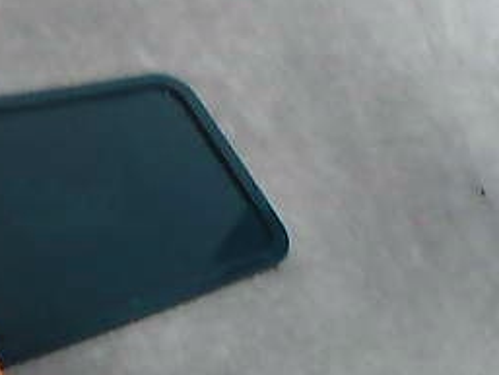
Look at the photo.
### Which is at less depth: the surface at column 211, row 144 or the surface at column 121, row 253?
The surface at column 121, row 253

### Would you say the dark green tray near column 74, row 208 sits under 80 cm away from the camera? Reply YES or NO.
YES

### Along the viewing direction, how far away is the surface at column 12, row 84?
55 cm

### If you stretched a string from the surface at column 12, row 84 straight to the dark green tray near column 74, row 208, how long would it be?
10 cm

